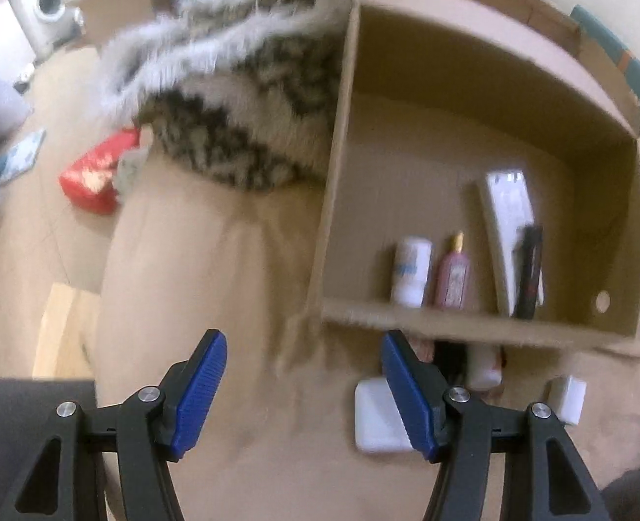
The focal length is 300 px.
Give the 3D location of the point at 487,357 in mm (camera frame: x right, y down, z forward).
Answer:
(120, 69, 184)

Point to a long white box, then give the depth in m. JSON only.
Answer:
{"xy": [506, 209], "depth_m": 0.219}

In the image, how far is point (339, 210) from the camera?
0.772 ft

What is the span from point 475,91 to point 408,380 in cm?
22.6

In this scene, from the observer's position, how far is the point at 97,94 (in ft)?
0.727

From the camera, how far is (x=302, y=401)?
192mm

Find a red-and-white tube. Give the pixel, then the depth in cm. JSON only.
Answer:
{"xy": [486, 364], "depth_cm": 18.1}

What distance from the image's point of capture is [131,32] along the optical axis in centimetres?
20.9

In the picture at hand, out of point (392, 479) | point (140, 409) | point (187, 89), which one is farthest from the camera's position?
point (187, 89)

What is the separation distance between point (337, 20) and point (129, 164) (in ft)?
1.970

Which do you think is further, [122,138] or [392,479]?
[122,138]

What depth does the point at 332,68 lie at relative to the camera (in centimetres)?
22.3

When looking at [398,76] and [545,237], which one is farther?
[545,237]

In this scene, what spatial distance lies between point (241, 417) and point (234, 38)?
292mm

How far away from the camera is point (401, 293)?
217 mm

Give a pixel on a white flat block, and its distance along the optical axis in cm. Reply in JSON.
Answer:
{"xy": [373, 418], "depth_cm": 17.6}

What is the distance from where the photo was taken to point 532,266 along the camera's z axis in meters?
0.208

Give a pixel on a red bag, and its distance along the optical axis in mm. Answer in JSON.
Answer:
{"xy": [96, 177], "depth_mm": 667}

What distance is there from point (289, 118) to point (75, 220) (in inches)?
35.32

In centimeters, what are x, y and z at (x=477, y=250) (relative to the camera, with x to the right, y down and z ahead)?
(13.7, -0.8, 23.6)

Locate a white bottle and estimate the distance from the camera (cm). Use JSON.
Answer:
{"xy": [411, 269], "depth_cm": 21.4}

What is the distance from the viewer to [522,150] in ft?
0.791

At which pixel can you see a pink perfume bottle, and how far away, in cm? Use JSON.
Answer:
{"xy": [452, 274], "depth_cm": 22.4}
